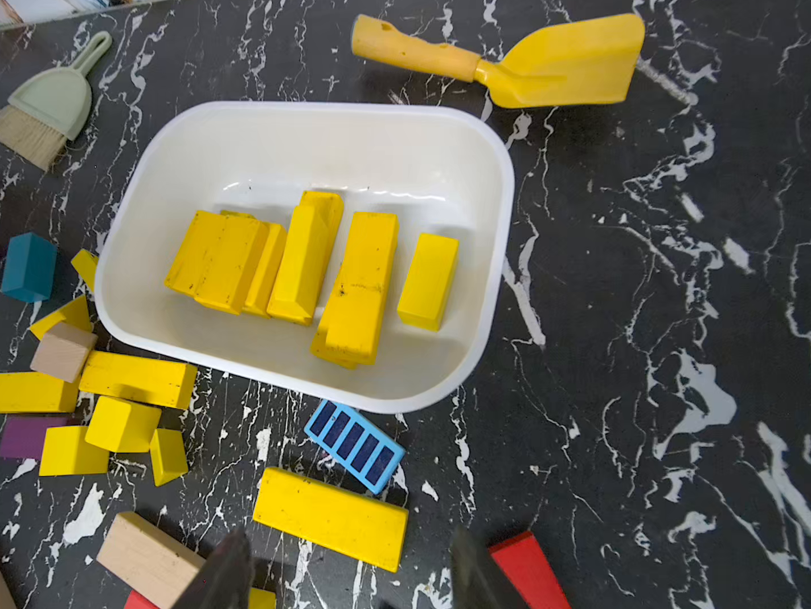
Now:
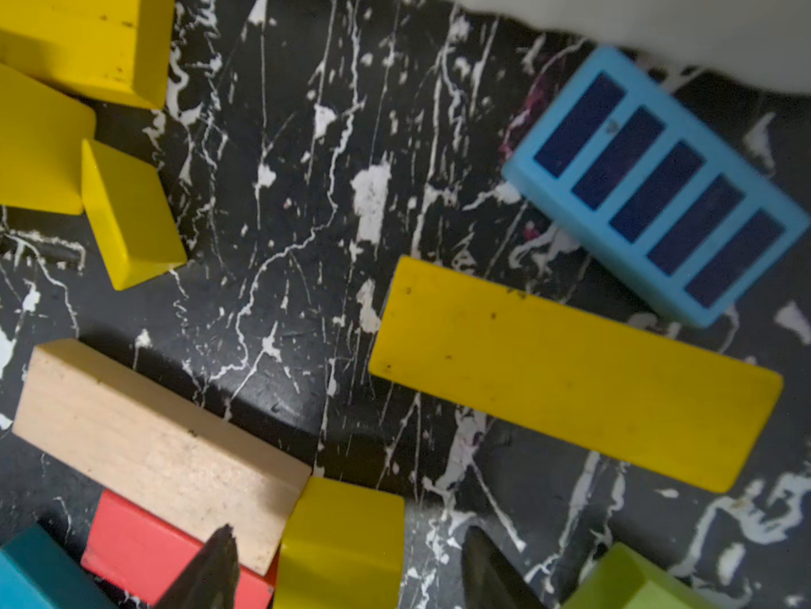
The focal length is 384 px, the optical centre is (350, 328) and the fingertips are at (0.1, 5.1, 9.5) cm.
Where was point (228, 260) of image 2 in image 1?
[205, 470]
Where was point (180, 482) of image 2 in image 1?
[167, 583]
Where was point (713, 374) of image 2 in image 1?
[379, 513]
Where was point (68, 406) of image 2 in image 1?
[124, 543]
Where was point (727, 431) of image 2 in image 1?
[390, 539]
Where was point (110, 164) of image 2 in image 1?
[163, 433]
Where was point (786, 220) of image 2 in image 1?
[393, 449]
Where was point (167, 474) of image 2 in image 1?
[162, 578]
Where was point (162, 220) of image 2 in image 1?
[180, 453]
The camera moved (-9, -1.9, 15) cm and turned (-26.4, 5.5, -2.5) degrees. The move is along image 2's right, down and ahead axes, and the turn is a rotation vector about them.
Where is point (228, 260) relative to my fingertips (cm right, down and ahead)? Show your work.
In image 1: (205, 470)
Lens distortion: small
Corrected for the turn = (205, 470) rotated by (26.4, -5.5, 2.5) degrees = (168, 282)
Disparity in x = 168 − 228 = -60 px
Pixels from centre = 168 − 350 = -182 px
Depth = (focal length × move right − pixels from centre × move ahead) ÷ disparity = (384 × (-9) − (-182) × 15) ÷ (-60) = (-3456 − (-2730)) ÷ (-60) = -726 ÷ (-60) = 12.1 cm
Right of the camera ≈ -3.9 cm
Down from the camera ≈ -2.0 cm
Offset = (right, down, depth) − fingertips = (-3.9, -2.0, 12.1) − (0.1, 5.1, 9.5) = (-4.0, -7.1, 2.6) cm
If I closed now, would that point be between the fingertips? no
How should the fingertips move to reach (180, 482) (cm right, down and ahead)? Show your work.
In image 1: (167, 583)
Lens distortion: small, but non-square pixels can throw off triangulation
Depth by eye ≈ 11.2 cm
Right of the camera ≈ -5.0 cm
Down from the camera ≈ 4.2 cm
Offset = (right, down, depth) − fingertips = (-5.0, 4.2, 11.2) − (0.1, 5.1, 9.5) = (-5.1, -0.9, 1.7) cm
If I closed now, would that point be between the fingertips? no
